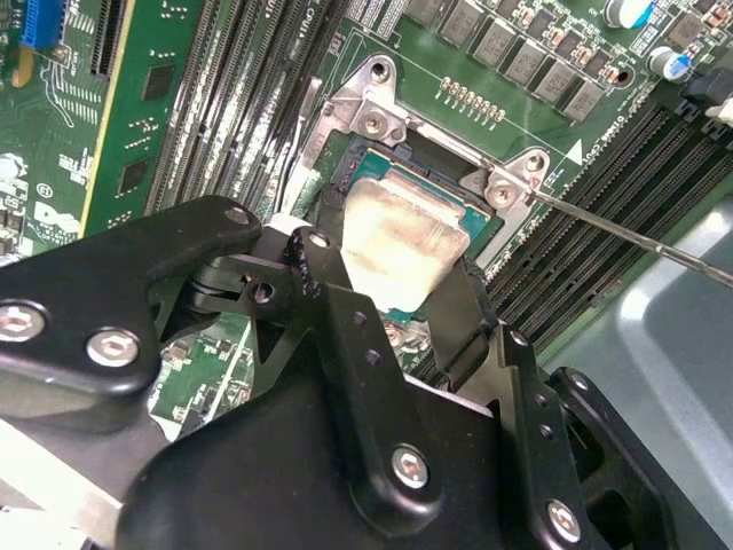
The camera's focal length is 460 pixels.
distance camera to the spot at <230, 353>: 19.5 cm.
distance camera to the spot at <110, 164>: 11.7 cm.
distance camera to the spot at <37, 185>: 15.3 cm.
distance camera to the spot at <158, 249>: 8.3 cm.
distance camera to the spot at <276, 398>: 7.1 cm.
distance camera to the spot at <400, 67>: 12.8 cm.
